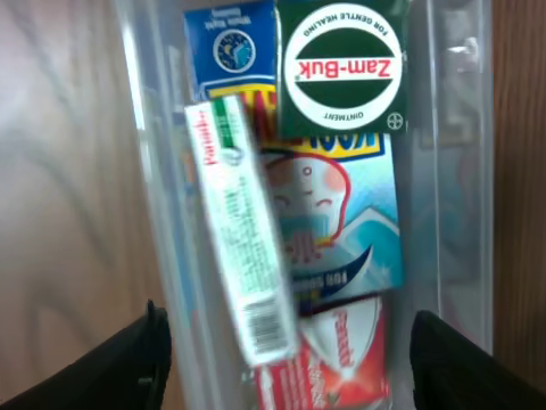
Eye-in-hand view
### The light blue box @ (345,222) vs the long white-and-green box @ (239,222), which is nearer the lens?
The long white-and-green box is in front.

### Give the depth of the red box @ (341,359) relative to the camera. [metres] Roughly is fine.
It's about 0.23 m away.

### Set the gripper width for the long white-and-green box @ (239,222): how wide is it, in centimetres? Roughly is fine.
Probably around 3 cm.

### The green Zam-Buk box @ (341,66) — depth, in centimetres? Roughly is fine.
19 cm, roughly.

